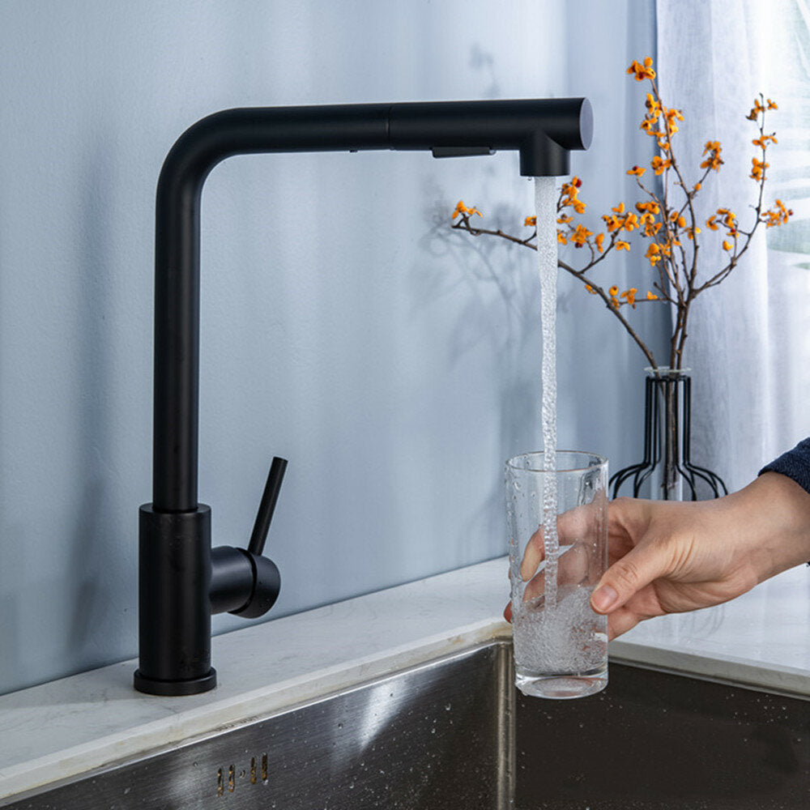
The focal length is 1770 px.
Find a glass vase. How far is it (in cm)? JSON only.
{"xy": [667, 445], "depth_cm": 162.5}
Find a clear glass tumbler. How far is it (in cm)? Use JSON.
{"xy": [567, 567], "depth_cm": 104.3}
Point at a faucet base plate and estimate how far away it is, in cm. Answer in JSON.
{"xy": [175, 684], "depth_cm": 114.1}
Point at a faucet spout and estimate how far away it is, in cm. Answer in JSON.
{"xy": [176, 341], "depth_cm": 110.7}
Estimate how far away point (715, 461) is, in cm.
173.2
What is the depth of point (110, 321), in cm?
120.3
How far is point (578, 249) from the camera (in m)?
1.640
